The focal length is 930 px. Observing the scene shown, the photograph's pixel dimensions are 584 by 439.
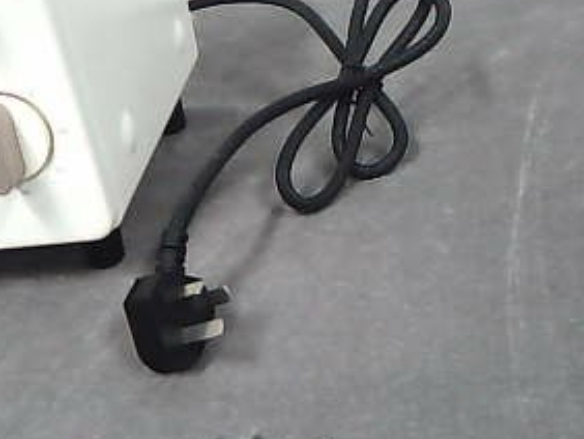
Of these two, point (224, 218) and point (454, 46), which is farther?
point (454, 46)

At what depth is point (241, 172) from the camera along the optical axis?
1.617 ft

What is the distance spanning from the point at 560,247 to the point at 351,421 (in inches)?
5.03

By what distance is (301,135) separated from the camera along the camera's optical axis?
0.455 meters

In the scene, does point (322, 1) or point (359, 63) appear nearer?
point (359, 63)

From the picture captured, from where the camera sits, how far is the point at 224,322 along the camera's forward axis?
0.377 metres

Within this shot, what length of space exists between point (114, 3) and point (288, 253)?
0.445ft

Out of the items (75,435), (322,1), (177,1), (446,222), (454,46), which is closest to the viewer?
(75,435)

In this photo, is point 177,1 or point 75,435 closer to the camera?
point 75,435

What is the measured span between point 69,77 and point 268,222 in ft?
0.412

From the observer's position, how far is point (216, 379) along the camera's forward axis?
1.134 feet

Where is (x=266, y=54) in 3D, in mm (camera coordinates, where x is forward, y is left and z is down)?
(639, 18, -111)

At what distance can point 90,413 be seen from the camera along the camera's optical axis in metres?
0.339

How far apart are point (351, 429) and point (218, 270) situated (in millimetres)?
124

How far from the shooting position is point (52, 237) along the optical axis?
15.58 inches

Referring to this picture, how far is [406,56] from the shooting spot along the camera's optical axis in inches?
18.54

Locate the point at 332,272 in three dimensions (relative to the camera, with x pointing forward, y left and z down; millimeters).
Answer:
(398, -17, 23)

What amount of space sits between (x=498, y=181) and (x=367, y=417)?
0.554 feet

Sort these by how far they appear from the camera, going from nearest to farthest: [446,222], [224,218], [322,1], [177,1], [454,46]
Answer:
[446,222], [224,218], [177,1], [454,46], [322,1]

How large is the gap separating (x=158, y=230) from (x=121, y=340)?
3.47 inches

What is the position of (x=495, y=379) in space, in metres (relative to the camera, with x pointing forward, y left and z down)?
(0.323, -0.070, 0.055)

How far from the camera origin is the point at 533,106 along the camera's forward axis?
0.505 m

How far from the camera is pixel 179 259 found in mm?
358
